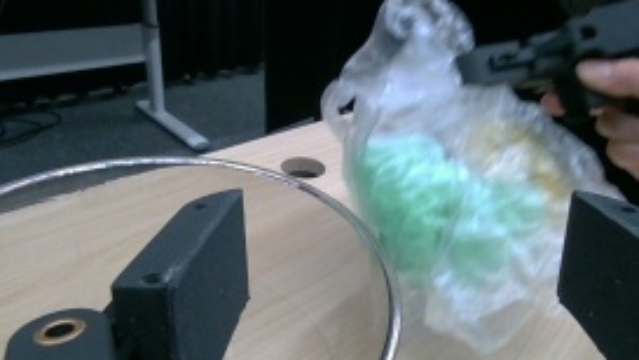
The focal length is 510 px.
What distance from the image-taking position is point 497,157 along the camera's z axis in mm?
280

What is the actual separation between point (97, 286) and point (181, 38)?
2.552 meters

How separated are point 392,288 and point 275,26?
5.020 feet

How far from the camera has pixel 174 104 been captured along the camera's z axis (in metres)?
2.487

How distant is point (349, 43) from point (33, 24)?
1.250 meters

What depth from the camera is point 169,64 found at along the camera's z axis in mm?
2610

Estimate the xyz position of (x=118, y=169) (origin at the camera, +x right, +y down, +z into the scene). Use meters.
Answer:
(-0.081, -0.004, 0.213)

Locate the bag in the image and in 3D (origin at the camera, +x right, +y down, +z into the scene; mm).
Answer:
(450, 199), at (69, 10, 263)

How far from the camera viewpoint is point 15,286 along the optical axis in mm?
193

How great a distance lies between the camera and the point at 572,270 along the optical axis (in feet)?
0.342

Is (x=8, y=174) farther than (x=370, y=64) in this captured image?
Yes

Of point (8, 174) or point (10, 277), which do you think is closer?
point (10, 277)

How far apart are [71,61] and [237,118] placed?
0.710m

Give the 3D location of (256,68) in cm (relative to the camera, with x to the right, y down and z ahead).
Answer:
(-35.3, -63.2, 294.3)

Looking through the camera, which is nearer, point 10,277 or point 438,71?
point 10,277

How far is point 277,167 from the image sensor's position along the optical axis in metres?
0.570

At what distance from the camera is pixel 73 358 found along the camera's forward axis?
0.061 metres

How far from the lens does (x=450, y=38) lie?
0.309 m
